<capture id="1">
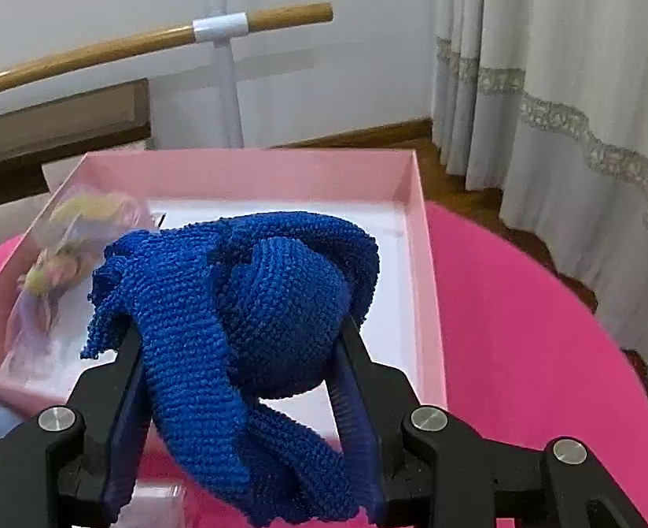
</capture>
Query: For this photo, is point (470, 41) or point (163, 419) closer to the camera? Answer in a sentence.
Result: In the depth comparison of point (470, 41) and point (163, 419), the closer one is point (163, 419).
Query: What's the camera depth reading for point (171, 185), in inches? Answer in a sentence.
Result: In this image, the depth of point (171, 185) is roughly 15.2 in.
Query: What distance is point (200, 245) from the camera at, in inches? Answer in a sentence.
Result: The distance from the camera to point (200, 245) comes out to 4.1 in.
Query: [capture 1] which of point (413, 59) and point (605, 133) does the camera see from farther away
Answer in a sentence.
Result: Depth comparison of point (413, 59) and point (605, 133): the farther is point (413, 59).
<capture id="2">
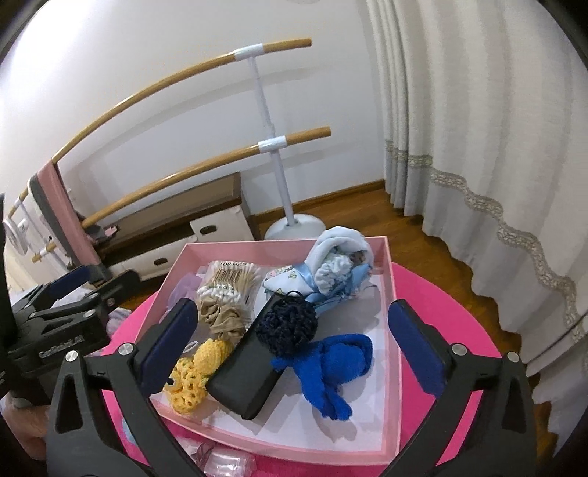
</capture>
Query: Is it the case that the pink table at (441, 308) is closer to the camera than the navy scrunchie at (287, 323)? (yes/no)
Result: no
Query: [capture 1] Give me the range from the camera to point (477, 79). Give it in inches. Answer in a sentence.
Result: In camera coordinates, point (477, 79) has a depth of 51.8 in.
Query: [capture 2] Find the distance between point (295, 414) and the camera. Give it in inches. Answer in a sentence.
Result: Point (295, 414) appears at a camera distance of 6.4 in.
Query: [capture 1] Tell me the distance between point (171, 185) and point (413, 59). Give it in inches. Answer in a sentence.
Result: Measured in 3D, the distance from point (171, 185) to point (413, 59) is 58.5 in.
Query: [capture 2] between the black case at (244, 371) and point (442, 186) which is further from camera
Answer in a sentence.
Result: Of the black case at (244, 371) and point (442, 186), the more remote from the camera is point (442, 186).
